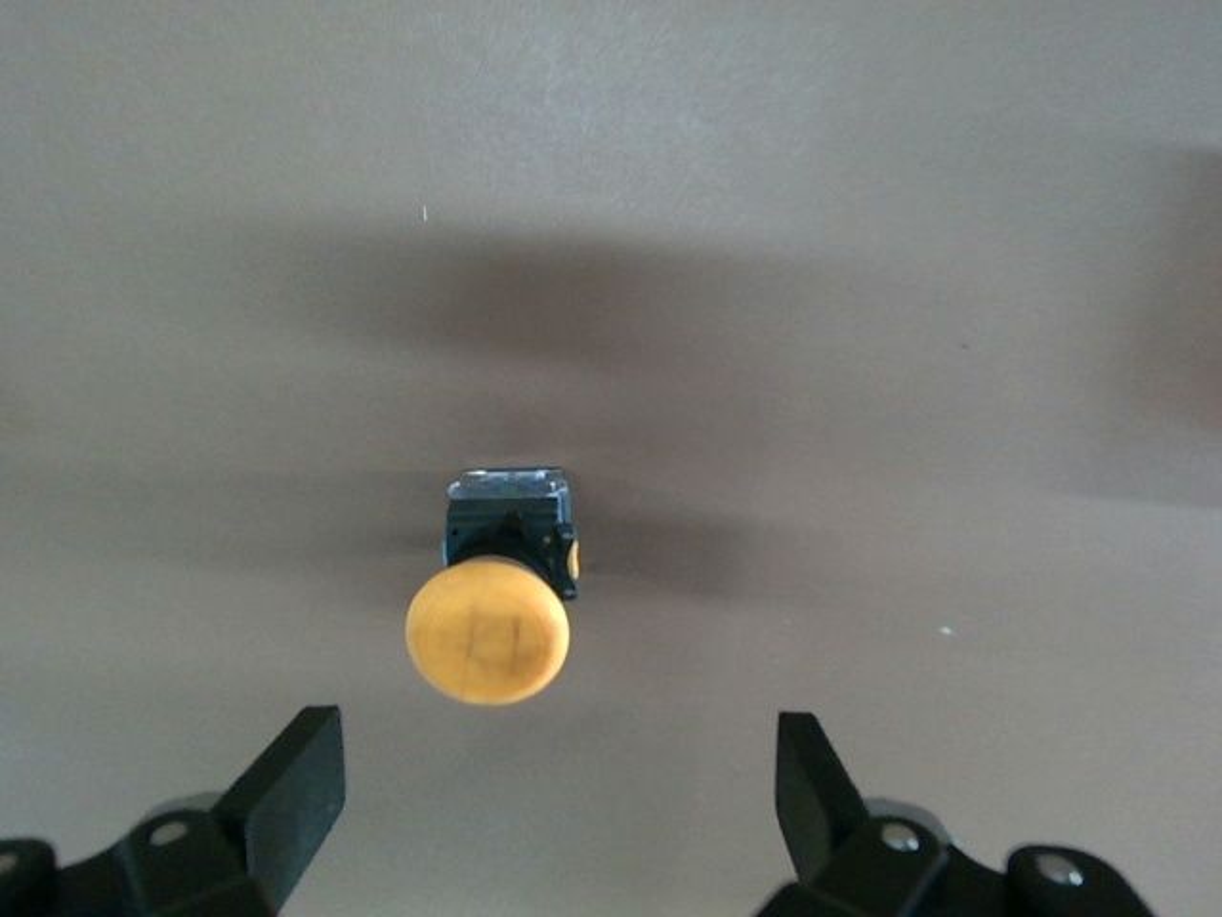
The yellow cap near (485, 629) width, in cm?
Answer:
~3.8 cm.
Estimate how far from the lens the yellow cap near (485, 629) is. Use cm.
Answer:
~17.4 cm.
